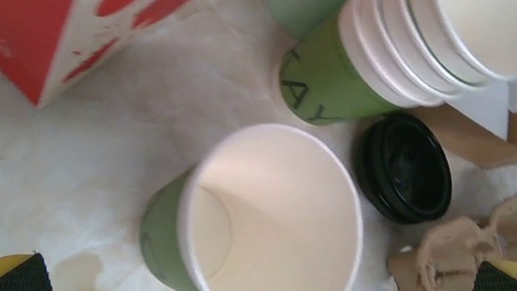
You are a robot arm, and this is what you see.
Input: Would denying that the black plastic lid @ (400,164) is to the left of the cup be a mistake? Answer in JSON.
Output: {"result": "no"}
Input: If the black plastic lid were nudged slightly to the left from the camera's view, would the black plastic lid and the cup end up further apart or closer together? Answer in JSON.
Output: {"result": "closer together"}
